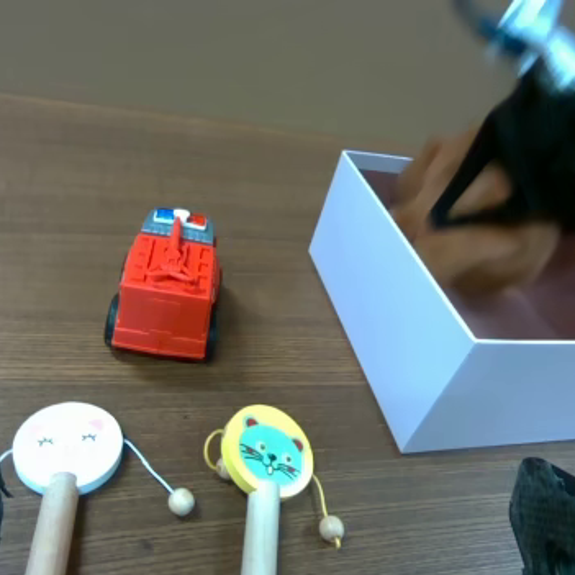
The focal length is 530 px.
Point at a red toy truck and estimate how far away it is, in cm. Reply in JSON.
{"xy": [162, 305], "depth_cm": 27.3}
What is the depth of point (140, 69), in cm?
55.8
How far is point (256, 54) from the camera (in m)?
0.570
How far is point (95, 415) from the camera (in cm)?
26.8
